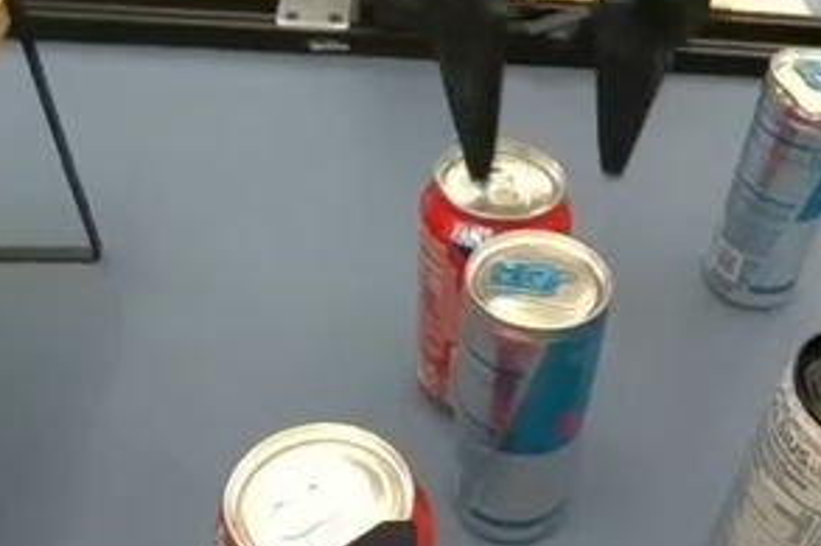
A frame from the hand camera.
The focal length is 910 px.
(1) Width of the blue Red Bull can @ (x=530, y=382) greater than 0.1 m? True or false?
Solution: False.
